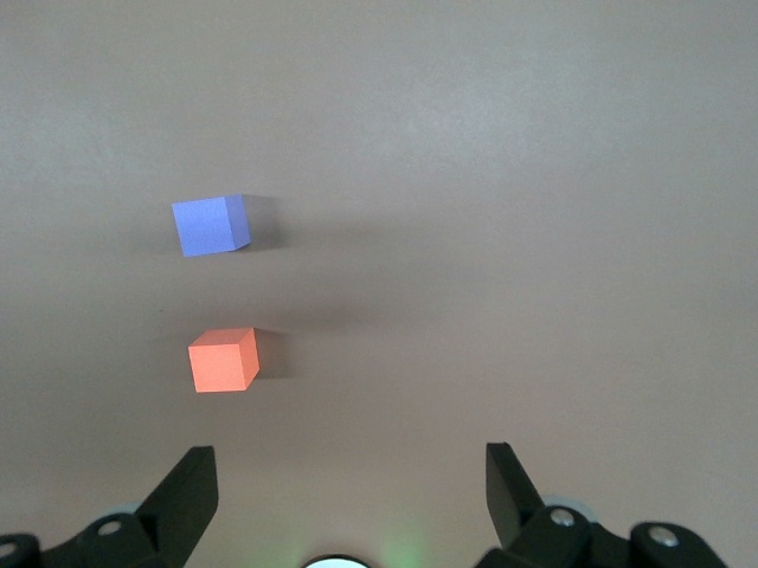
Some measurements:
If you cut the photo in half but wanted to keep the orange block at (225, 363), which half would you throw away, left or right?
right

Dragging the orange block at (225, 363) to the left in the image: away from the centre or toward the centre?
away from the centre

